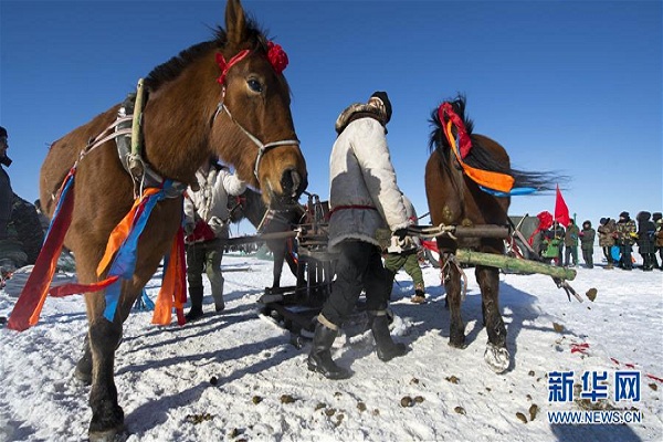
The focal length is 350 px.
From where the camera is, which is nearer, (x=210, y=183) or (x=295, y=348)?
(x=295, y=348)

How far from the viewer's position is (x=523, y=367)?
3.17 m

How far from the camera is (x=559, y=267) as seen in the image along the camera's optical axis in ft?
9.09

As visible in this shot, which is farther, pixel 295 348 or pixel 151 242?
pixel 295 348

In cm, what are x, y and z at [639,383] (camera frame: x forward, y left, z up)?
(286, -254, -134)

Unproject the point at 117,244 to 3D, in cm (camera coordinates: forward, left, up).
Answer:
(212, 131, -15)

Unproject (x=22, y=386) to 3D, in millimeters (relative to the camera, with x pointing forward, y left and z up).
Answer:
(2689, 2393, -1280)

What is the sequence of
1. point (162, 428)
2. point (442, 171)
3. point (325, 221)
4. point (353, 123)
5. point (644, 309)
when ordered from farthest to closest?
point (644, 309)
point (325, 221)
point (442, 171)
point (353, 123)
point (162, 428)

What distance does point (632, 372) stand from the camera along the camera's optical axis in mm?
3010

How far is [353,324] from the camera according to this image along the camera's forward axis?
14.5 feet

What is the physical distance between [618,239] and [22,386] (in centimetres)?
1914

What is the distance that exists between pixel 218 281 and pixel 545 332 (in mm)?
4619

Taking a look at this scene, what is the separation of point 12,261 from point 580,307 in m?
10.8

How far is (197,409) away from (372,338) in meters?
2.05

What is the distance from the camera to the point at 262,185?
2.15 metres

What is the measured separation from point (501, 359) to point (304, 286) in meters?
2.96

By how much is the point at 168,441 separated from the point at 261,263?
16.9 m

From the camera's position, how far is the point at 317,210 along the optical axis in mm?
5207

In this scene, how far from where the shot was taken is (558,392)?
2697mm

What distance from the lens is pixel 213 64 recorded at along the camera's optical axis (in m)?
2.38

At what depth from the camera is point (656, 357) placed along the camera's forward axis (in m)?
3.71

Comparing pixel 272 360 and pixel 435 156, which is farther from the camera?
pixel 435 156

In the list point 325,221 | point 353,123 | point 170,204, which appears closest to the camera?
point 170,204
